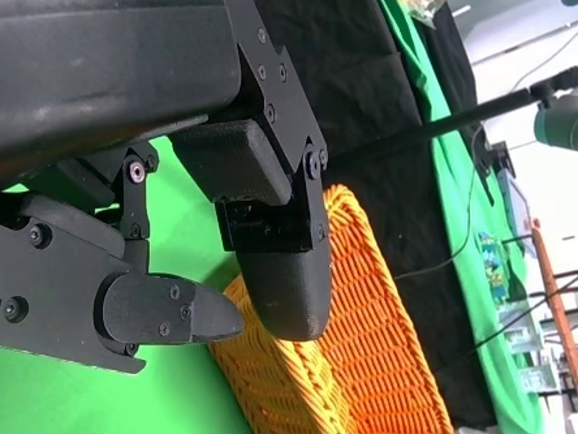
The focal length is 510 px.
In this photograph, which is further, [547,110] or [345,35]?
[547,110]

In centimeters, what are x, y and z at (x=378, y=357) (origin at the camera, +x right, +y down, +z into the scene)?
(8.3, 13.1, 47.7)

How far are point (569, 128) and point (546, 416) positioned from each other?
721 mm

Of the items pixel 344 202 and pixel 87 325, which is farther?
pixel 344 202

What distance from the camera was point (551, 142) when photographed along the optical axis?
55.37 inches

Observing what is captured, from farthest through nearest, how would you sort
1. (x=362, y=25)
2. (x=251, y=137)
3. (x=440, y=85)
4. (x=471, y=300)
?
(x=440, y=85)
(x=471, y=300)
(x=362, y=25)
(x=251, y=137)

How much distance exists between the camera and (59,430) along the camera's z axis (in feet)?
0.78

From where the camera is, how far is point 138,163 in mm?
129

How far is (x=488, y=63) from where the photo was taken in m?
1.73

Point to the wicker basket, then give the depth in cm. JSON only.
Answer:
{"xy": [348, 385], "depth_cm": 48.3}

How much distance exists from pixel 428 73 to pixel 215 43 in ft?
2.73

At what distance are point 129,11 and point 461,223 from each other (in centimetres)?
87.3

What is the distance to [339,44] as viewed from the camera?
80.0cm

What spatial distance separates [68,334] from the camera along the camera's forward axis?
8.8cm

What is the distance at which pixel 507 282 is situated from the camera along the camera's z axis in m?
1.02

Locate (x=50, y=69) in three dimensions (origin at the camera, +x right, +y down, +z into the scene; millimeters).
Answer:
(-27, -17, 57)

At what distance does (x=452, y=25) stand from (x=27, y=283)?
1.32 metres

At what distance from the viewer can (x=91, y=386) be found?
26.3 cm
